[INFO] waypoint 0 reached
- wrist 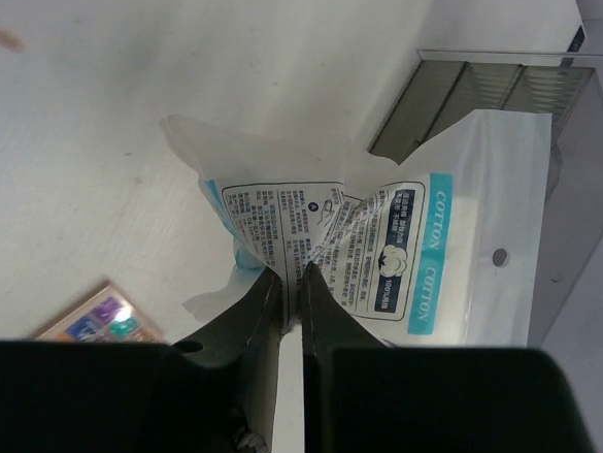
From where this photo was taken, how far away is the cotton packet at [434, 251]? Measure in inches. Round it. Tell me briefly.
The cotton packet at [434, 251] sits about 6in away.
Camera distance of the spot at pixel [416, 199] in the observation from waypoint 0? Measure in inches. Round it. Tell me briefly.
Looks like 6in.
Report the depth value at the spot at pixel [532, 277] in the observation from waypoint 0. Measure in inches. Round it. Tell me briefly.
Maybe 6in.
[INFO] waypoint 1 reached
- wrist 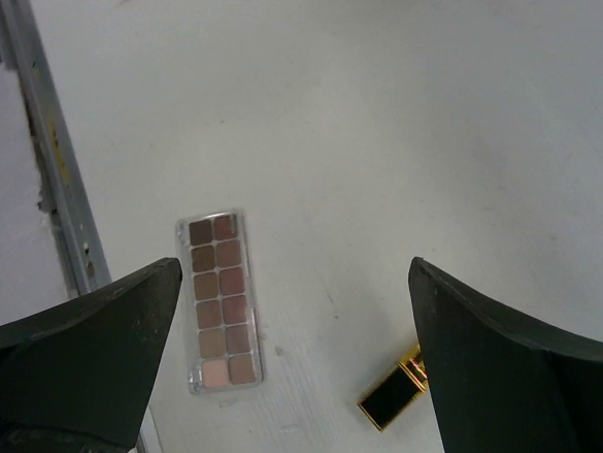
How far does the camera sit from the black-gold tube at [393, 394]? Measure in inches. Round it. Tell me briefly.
Approximately 10in.
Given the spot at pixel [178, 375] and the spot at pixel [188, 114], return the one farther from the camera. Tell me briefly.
I think the spot at pixel [188, 114].
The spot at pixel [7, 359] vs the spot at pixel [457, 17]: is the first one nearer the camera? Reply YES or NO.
YES
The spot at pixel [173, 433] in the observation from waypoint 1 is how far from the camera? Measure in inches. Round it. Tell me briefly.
11in.
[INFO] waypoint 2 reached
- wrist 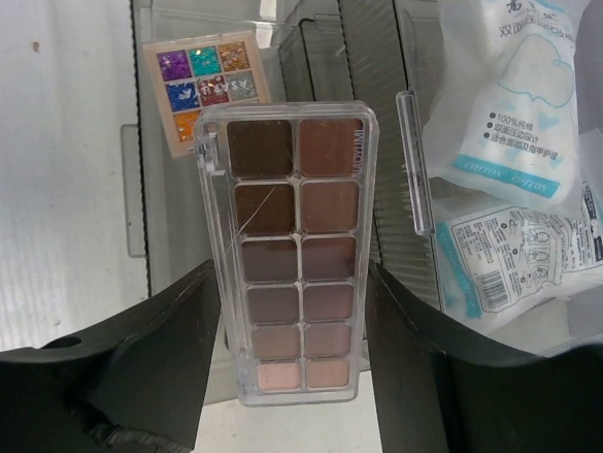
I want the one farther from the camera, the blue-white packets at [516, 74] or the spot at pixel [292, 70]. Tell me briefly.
My answer is the spot at pixel [292, 70].
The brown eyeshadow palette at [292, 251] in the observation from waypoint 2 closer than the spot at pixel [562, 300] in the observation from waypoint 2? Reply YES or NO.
YES
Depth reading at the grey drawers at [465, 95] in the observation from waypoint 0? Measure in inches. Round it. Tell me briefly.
It's about 12in away.
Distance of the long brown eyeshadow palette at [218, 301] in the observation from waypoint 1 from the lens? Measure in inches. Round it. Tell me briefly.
I'd estimate 12in.
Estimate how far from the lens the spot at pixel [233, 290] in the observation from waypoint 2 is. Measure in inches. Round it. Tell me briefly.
About 5in from the camera.
